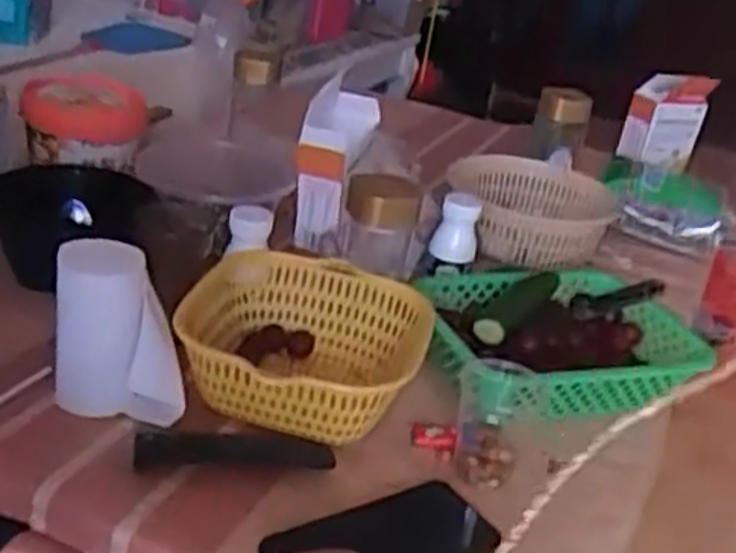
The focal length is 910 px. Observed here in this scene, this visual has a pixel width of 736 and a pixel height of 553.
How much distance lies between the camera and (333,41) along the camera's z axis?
194.7 centimetres

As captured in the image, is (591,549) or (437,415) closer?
(591,549)

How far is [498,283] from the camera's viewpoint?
35.49 inches

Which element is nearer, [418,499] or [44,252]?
[418,499]

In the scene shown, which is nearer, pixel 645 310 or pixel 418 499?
pixel 418 499

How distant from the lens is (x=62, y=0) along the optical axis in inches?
60.88

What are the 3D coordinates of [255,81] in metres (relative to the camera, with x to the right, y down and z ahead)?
(-0.148, -0.257, 1.195)

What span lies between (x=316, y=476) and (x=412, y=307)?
0.190 metres

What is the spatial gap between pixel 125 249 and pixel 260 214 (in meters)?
0.165

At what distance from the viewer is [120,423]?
698 millimetres

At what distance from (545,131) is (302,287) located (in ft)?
2.096

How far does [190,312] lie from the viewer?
0.834m

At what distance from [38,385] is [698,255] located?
812mm

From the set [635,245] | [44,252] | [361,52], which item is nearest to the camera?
[44,252]

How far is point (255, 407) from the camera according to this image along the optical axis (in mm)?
692

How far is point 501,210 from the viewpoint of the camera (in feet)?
3.414

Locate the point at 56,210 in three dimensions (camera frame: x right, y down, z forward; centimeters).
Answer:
(-30.7, -6.5, 88.8)

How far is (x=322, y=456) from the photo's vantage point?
0.695m

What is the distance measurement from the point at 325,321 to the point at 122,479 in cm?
25.1

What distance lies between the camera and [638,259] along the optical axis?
1.172 meters

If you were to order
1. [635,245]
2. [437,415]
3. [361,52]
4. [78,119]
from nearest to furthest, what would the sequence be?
[437,415] → [78,119] → [635,245] → [361,52]

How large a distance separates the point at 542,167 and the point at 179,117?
507 millimetres

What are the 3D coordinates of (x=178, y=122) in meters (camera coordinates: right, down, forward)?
(-0.269, -0.219, 1.282)
